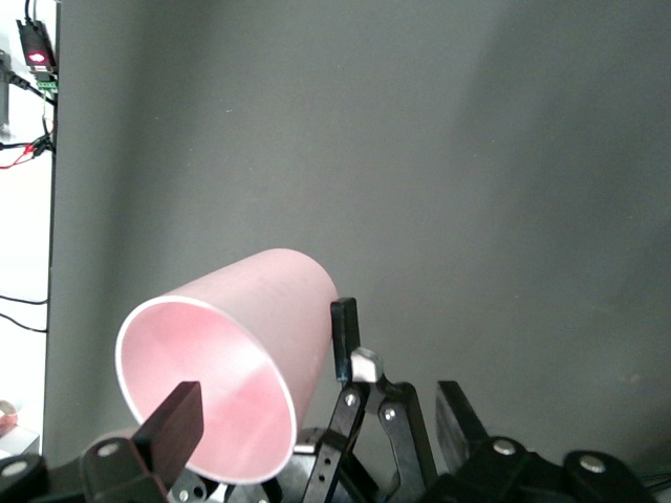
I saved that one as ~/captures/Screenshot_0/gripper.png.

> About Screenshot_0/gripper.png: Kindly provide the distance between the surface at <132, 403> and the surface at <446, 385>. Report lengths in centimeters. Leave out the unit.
15.3
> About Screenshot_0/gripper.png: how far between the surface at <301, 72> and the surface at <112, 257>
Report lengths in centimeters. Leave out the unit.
44.1
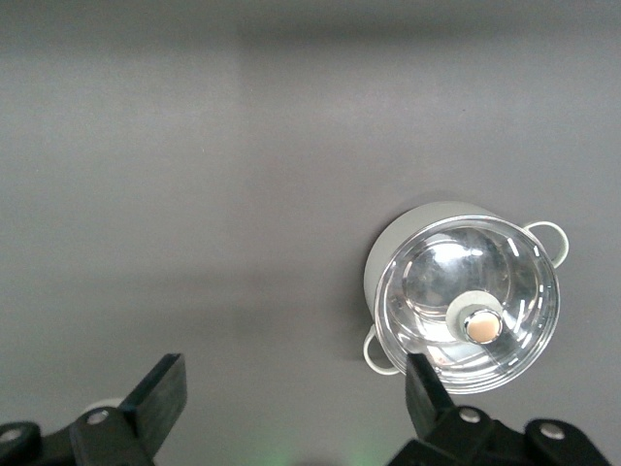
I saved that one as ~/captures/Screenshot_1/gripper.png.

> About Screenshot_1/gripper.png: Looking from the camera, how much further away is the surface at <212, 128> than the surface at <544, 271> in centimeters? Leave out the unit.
7.9
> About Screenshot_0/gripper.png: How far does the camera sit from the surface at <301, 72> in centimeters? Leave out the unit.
51.8
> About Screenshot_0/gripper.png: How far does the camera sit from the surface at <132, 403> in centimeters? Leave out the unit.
19.9
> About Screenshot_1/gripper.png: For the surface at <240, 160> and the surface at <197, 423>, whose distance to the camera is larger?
surface at <197, 423>
